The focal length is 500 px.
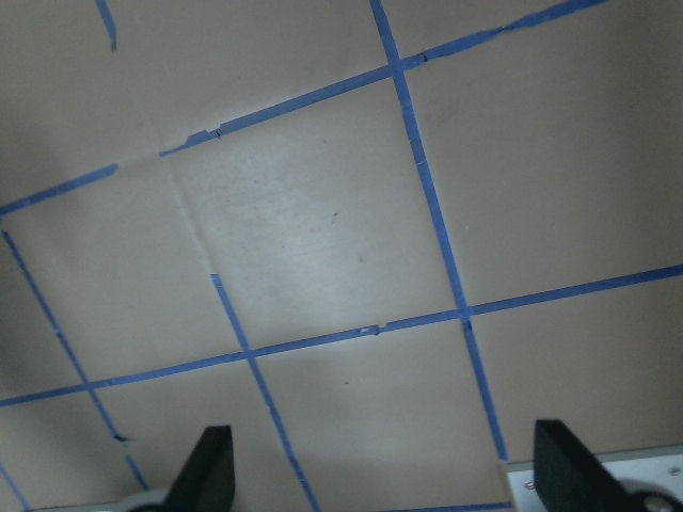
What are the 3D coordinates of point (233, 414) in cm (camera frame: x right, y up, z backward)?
(-13.4, -19.2, -60.2)

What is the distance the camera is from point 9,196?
560 mm

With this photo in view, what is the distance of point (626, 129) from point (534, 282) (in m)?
0.152

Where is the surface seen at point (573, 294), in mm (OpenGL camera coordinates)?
(214, -36, -463)

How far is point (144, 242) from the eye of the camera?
1.781 ft

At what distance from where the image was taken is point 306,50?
17.22 inches

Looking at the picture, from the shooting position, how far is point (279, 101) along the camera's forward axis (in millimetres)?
458

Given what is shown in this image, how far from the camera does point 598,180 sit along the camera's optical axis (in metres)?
0.424

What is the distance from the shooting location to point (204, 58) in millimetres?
458

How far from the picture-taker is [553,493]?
0.435 ft

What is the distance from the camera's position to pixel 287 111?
0.460 m

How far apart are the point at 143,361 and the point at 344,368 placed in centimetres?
25.0

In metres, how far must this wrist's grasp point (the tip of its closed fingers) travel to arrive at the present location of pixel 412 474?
0.466

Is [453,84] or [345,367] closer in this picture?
[453,84]

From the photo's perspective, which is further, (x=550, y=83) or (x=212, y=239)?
(x=212, y=239)

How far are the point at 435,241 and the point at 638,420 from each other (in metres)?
0.274

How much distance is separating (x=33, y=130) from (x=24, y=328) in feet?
0.847

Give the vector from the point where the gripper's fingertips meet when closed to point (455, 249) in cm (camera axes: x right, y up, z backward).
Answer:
(9.4, 6.4, -31.2)

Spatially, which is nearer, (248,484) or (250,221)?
(250,221)

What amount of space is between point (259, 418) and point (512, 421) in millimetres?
289

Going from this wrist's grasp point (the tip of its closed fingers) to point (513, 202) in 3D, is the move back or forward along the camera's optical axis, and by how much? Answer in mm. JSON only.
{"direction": "forward", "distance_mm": 285}

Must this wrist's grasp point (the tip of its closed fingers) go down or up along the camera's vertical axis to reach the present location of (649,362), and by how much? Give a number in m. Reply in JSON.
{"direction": "down", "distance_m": 0.043}

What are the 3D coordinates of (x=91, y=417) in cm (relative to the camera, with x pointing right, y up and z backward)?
(-33.5, -21.5, -65.7)

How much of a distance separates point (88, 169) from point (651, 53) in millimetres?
534

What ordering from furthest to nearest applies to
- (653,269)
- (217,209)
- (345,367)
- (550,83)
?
(345,367) > (217,209) > (653,269) > (550,83)

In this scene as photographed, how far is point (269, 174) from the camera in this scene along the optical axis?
0.485 m

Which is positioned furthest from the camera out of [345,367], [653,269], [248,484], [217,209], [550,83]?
[248,484]
